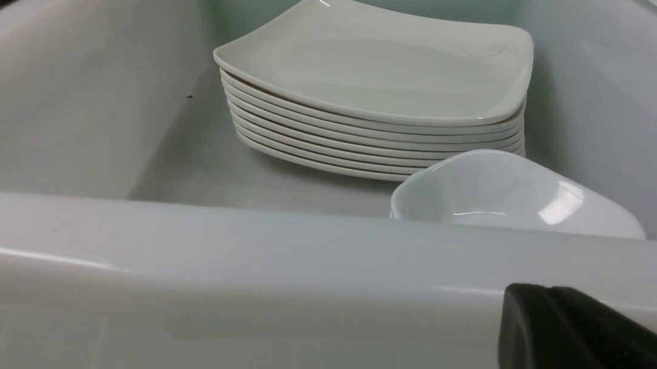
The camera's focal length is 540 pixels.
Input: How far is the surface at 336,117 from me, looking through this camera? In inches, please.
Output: 14.9in.
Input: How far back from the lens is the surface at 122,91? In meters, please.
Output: 0.393m.
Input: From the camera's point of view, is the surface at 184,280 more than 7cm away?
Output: Yes.
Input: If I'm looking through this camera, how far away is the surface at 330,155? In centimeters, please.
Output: 39.5cm.
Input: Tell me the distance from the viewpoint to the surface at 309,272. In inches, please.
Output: 5.5in.
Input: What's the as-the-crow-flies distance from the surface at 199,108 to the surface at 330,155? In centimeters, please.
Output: 18.8cm.
